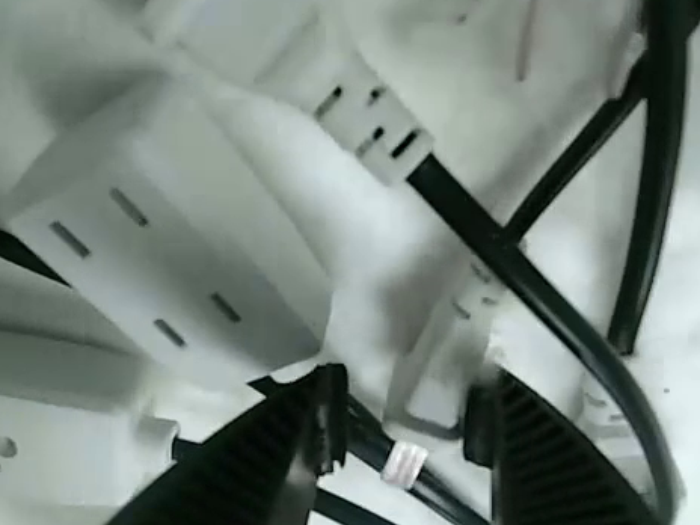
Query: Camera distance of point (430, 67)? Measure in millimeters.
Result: 100
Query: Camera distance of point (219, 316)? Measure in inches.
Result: 4.3
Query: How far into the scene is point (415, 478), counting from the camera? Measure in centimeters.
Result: 14.6
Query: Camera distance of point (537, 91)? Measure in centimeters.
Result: 10.0
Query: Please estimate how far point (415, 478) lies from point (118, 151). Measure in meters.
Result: 0.092
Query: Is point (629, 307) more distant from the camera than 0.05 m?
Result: yep
